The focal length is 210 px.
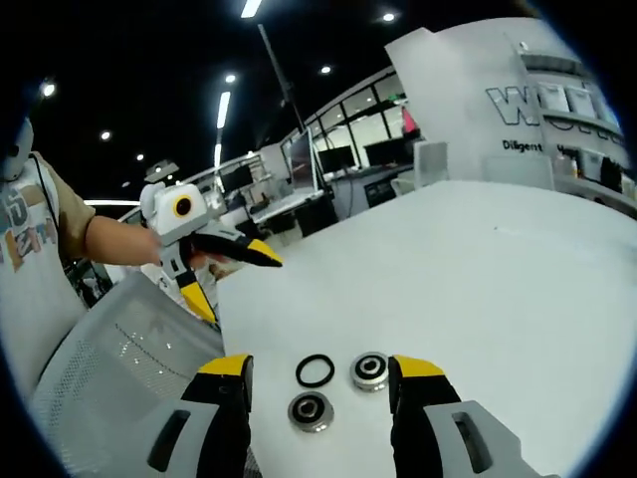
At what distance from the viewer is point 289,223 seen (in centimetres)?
315.6

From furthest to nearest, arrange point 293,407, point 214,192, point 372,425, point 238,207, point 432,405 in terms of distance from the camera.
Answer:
point 214,192, point 238,207, point 293,407, point 372,425, point 432,405

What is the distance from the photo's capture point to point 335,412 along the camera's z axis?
0.526ft

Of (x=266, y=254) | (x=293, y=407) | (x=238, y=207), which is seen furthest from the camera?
(x=238, y=207)

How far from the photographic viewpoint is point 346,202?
2123mm

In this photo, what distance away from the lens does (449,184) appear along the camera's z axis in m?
0.846

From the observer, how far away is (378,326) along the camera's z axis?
10.02 inches

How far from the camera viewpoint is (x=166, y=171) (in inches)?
120.09

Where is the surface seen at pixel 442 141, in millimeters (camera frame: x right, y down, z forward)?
(1000, -914, 1351)

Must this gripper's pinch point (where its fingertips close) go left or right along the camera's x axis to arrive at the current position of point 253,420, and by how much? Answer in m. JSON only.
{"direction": "left", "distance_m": 0.076}

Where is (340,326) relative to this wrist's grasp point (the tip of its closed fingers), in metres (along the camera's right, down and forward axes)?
(0.023, 0.039, 0.149)

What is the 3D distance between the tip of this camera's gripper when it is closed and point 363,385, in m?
0.091

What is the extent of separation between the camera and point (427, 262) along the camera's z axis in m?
0.349

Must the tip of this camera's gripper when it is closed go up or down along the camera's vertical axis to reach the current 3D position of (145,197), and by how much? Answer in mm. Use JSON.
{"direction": "up", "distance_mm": 130}

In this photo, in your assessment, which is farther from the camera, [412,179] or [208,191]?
[208,191]

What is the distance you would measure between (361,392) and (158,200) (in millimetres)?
306

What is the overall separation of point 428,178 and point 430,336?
1589 millimetres

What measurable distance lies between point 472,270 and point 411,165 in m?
2.091

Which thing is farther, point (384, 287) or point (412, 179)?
point (412, 179)

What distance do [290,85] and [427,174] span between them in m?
1.237

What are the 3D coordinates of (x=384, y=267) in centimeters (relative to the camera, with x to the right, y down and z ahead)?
(11.7, 2.7, 37.7)

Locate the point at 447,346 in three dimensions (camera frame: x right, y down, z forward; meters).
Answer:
(0.141, 0.104, 0.188)

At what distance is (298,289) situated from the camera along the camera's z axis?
0.395 m

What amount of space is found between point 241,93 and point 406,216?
9.844ft

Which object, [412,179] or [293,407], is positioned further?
[412,179]

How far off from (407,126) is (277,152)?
319.1cm

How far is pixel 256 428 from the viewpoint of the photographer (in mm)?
153
